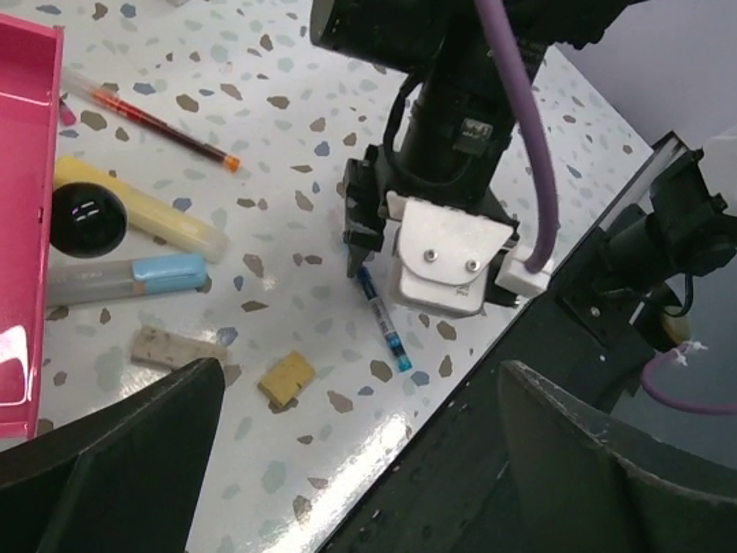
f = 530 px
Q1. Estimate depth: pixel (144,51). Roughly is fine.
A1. Around 432 millimetres.

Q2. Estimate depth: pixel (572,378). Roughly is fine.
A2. Around 455 millimetres.

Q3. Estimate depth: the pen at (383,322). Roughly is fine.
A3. Around 405 millimetres.

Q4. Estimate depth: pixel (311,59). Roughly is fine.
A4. Around 503 millimetres.

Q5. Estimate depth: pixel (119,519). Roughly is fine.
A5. Around 90 millimetres.

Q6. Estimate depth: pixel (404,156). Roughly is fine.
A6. Around 300 millimetres.

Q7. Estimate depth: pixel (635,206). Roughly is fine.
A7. Around 592 millimetres.

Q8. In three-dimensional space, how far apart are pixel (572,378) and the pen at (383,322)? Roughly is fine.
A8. Around 181 millimetres.

